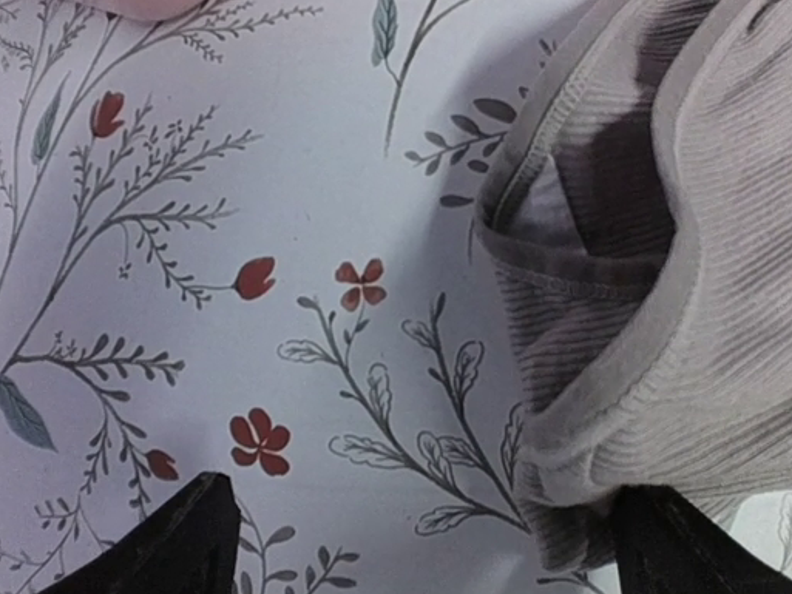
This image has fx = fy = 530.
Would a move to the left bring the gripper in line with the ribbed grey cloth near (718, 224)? no
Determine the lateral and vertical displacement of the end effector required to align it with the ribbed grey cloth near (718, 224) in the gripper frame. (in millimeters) 53 millimeters right, then 53 millimeters up
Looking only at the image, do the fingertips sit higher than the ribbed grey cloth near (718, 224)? no
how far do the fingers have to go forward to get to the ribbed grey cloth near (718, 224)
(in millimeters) about 16 millimeters
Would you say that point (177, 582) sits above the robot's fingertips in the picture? no
